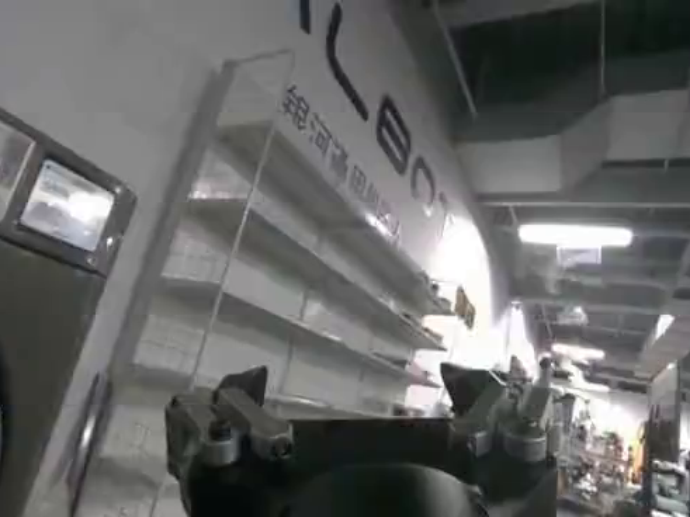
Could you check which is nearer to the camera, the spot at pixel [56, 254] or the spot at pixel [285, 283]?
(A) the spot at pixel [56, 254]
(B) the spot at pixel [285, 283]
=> (A)
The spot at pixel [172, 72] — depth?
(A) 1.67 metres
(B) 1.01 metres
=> (A)
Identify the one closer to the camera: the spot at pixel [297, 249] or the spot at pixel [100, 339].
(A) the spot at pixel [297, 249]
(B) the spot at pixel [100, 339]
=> (B)
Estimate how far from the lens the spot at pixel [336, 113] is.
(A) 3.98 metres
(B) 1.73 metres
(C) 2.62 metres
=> (C)
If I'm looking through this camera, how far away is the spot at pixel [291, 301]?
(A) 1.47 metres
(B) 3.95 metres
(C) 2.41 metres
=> (C)
